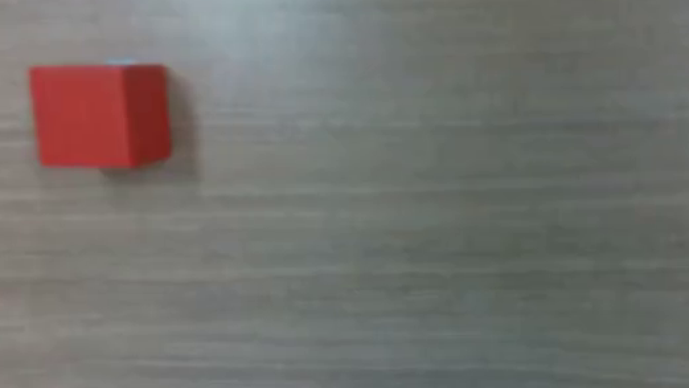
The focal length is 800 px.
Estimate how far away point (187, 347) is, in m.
0.247
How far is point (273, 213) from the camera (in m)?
0.234
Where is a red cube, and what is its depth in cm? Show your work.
Pixel: (101, 114)
Edges: (99, 64), (102, 166)
Size in pixels = sqrt((102 - 99)^2 + (166 - 64)^2) = 102 px
Physical size: about 2.5 cm
Distance = focal length * physical size / size in pixels = 800 * 2.5 / 102 = 19.6 cm
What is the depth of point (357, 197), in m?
0.230
